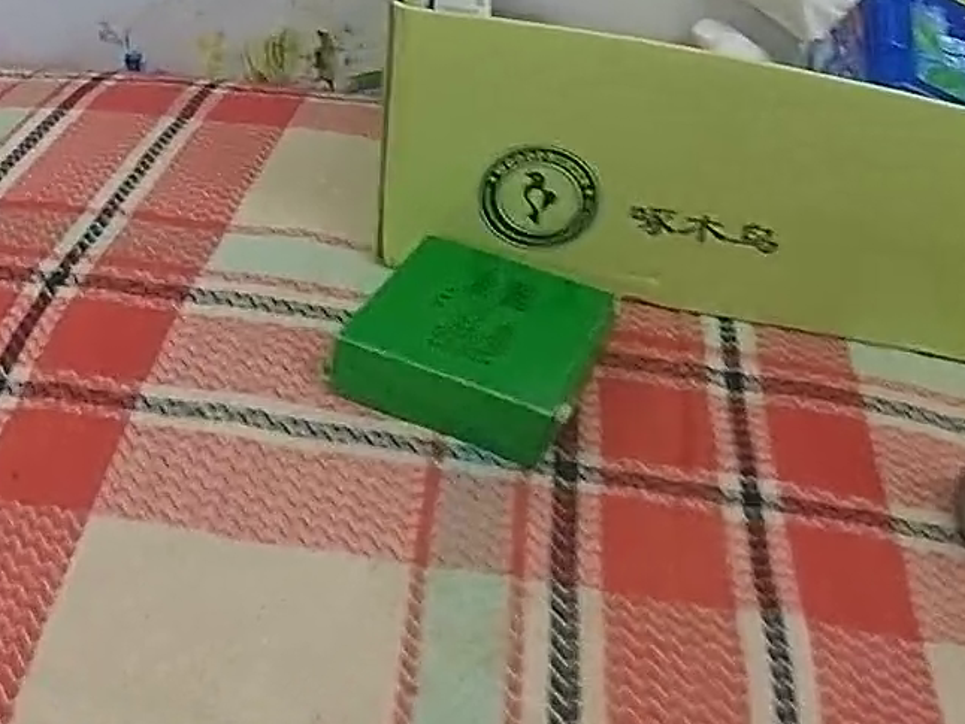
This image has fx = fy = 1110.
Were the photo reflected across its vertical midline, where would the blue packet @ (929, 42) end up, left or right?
Left.
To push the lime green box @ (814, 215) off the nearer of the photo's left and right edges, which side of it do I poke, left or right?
Left.
